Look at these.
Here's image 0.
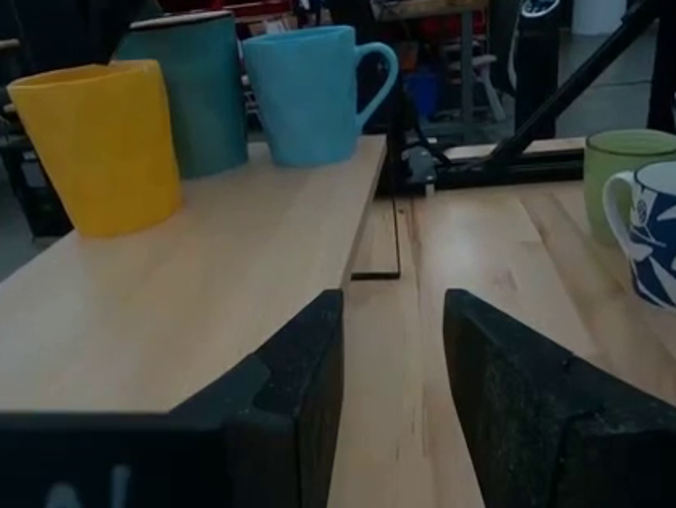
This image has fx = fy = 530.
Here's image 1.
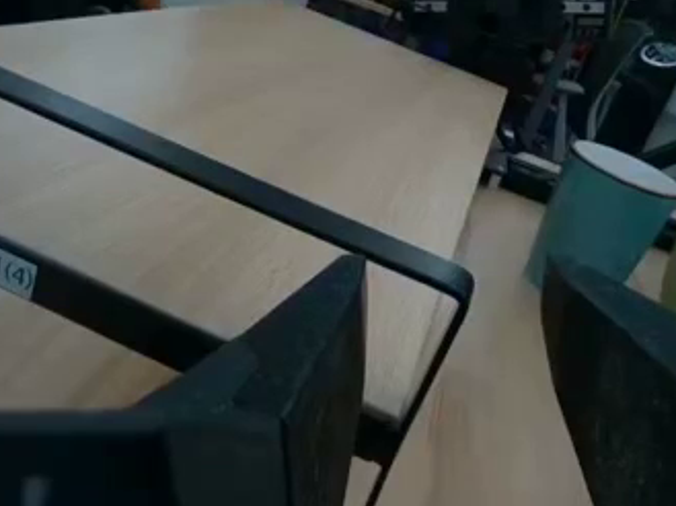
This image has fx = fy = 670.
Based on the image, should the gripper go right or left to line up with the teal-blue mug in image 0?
left
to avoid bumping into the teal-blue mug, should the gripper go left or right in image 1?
left
